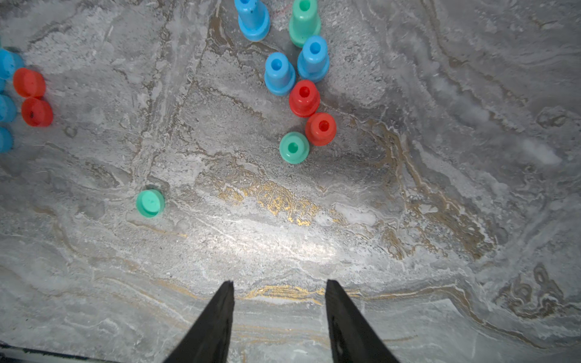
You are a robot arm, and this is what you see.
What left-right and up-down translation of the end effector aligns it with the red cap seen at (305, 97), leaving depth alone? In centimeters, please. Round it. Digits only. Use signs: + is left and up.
-2, 7
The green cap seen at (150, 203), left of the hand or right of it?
left
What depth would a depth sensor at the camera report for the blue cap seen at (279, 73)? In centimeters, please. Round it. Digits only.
15
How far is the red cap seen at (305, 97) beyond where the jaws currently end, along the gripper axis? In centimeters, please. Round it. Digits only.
9
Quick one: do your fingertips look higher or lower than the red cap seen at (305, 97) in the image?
lower
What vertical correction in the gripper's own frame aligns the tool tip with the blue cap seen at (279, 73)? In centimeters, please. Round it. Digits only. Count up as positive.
8
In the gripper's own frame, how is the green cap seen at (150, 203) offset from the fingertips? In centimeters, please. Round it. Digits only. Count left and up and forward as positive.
13, -3, 11
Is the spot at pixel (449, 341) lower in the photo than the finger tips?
yes
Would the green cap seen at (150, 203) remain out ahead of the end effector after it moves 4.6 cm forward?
yes
